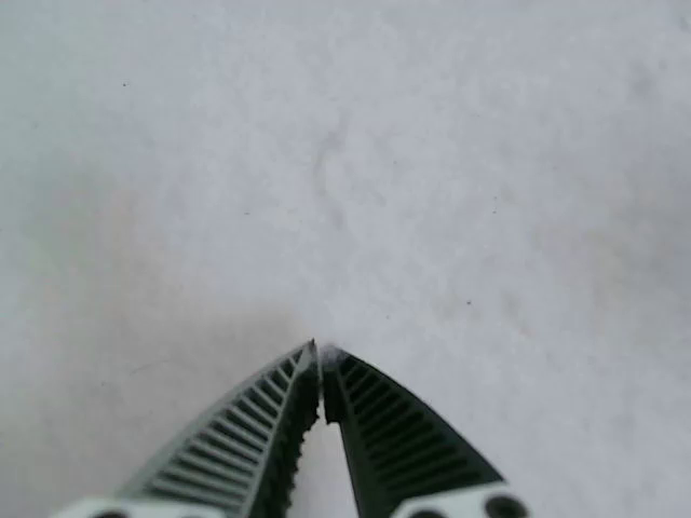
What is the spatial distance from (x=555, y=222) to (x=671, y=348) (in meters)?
0.047

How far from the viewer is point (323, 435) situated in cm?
13.7

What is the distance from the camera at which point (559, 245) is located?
14.9 cm

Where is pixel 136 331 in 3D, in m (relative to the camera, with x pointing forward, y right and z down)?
(0.151, -0.064, 0.022)

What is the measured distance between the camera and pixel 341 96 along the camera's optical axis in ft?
0.561

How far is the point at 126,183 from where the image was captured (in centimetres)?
16.7

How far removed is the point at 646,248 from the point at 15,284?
19.8 cm

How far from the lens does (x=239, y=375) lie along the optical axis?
144 millimetres

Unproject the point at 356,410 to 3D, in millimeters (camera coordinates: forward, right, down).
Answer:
(105, 2, 32)

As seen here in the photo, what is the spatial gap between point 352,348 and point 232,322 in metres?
0.038

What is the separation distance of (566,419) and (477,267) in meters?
0.048

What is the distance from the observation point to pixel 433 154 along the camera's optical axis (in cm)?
16.1

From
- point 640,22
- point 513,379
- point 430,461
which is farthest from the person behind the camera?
point 640,22

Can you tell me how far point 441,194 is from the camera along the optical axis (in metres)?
0.157

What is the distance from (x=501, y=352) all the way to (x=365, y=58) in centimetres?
11.1

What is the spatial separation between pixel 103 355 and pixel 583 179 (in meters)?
0.159

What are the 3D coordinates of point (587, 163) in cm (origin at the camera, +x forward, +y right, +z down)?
(15.6, 7.7, -3.1)

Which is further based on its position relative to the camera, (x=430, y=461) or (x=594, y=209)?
(x=594, y=209)

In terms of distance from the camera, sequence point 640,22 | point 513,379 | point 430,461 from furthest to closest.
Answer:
point 640,22 → point 513,379 → point 430,461

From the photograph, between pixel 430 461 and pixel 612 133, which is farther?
pixel 612 133

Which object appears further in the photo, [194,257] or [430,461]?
[194,257]

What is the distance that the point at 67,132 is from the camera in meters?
0.175

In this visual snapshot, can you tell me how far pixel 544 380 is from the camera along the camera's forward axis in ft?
0.450
